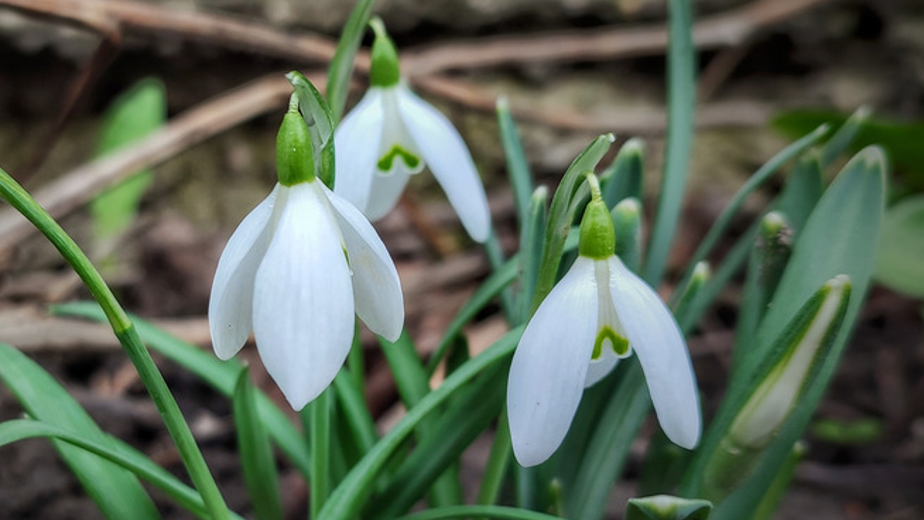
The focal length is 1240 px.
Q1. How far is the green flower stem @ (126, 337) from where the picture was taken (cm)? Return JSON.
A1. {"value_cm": 13.0}

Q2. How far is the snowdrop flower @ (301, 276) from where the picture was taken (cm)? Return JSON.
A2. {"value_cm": 12.0}

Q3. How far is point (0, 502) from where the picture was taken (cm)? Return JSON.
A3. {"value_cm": 20.0}

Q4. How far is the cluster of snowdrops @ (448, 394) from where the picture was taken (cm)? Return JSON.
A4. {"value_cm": 14.6}

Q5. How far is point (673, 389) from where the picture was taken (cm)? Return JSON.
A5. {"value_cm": 12.5}

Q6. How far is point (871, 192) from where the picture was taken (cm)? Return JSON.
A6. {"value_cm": 14.2}

